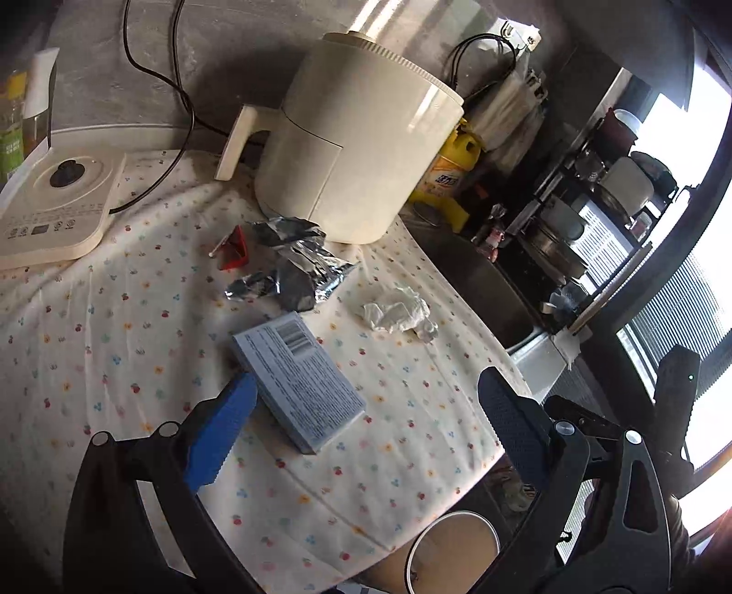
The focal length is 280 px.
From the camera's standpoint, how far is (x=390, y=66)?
0.692 ft

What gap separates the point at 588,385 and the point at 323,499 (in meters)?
0.925

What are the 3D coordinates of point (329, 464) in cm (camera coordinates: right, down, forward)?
(-2.8, 13.3, 18.7)

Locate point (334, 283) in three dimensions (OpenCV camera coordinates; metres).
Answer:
(-0.029, -0.009, 0.262)

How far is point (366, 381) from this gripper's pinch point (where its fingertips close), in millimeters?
138

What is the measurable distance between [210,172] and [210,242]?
15.6 cm

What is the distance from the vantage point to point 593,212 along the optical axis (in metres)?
0.645

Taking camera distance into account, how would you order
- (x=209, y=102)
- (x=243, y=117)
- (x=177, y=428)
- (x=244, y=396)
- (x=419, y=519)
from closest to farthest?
(x=177, y=428) < (x=244, y=396) < (x=419, y=519) < (x=243, y=117) < (x=209, y=102)

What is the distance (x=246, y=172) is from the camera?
0.384 m

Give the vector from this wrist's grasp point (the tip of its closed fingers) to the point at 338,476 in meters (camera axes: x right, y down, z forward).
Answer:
(-0.020, 0.107, 0.052)

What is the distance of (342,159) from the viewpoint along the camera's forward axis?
283mm

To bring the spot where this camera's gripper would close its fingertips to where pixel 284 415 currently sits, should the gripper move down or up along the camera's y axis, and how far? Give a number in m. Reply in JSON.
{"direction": "down", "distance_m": 0.052}

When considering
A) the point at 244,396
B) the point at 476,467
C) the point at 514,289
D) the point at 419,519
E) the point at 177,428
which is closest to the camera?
the point at 177,428

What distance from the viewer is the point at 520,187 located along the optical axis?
26.90 inches

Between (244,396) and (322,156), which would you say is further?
(322,156)

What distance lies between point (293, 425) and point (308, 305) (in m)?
0.112

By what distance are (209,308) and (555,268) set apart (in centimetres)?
72.7

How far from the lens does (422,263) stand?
1.529 ft

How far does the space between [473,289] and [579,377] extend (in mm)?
509

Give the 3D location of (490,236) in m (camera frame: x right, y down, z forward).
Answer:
(0.275, -0.126, 0.571)

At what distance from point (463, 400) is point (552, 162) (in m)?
0.711

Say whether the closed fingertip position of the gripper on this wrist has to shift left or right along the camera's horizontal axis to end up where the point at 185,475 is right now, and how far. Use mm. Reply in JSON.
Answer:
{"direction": "left", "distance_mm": 46}

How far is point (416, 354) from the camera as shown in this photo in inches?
12.43

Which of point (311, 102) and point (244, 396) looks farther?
point (311, 102)

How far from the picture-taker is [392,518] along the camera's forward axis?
0.172 m

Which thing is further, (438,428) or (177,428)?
(438,428)

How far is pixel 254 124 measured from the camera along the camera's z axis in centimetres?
28.5
